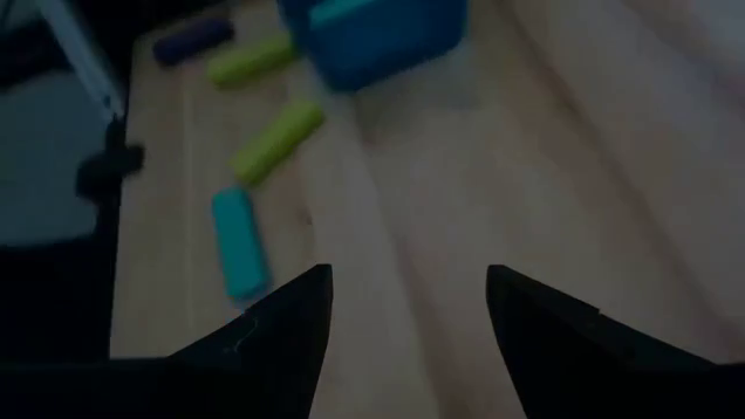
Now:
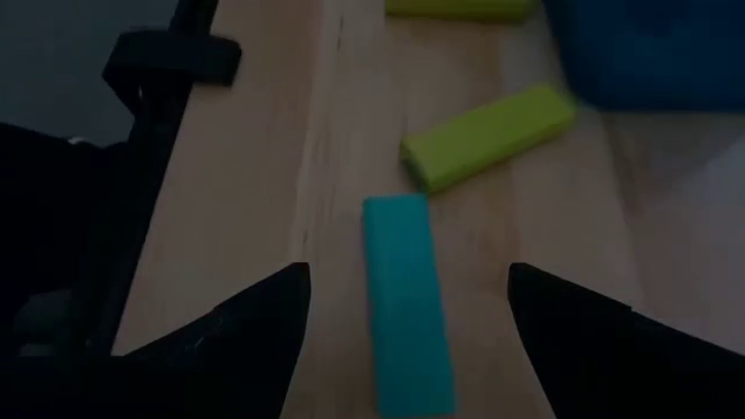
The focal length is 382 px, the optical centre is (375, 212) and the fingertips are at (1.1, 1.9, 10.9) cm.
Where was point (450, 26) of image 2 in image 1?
[257, 79]
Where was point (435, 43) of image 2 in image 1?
[249, 94]
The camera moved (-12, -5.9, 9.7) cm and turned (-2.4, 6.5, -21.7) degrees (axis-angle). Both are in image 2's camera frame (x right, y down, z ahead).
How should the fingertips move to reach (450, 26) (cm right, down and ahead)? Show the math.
Same point in image 1: (257, 79)
Lens distortion: small
Without the rotation = (257, 79) rotated by (2.4, -6.5, 21.7) degrees = (271, 11)
Parallax in x = 271 - 450 = -179 px
Pixels from centre = 271 - 375 = -104 px
Depth = (focal length * move right - pixels from centre * move ahead) / parallax = (382 * (-12) - (-104) * 9.7) / (-179) = (-4584 - (-1008.8)) / (-179) = -3575.2 / (-179) = 20.0 cm
Right of the camera = (x - centre x) * depth / focal length = (450 - 375) * 20.0 / 382 = 3.9 cm
Down from the camera = (y - centre y) * depth / focal length = (26 - 212) * 20.0 / 382 = -9.7 cm
From the fingertips = (right, down, depth) - fingertips = (3.9, -9.7, 20.0) - (1.1, 1.9, 10.9) = (2.8, -11.6, 9.1) cm
Between the fingers? no
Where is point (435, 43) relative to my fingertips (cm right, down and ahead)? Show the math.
Same point in image 1: (249, 94)
Lens distortion: small
Without the rotation = (249, 94) rotated by (2.4, -6.5, 21.7) degrees = (257, 23)
Parallax in x = 257 - 435 = -178 px
Pixels from centre = 257 - 375 = -118 px
Depth = (focal length * move right - pixels from centre * move ahead) / parallax = (382 * (-12) - (-118) * 9.7) / (-178) = (-4584 - (-1144.6)) / (-178) = -3439.4 / (-178) = 19.3 cm
Right of the camera = (x - centre x) * depth / focal length = (435 - 375) * 19.3 / 382 = 3.0 cm
Down from the camera = (y - centre y) * depth / focal length = (43 - 212) * 19.3 / 382 = -8.5 cm
From the fingertips = (right, down, depth) - fingertips = (3.0, -8.5, 19.3) - (1.1, 1.9, 10.9) = (1.9, -10.4, 8.4) cm
Between the fingers? no
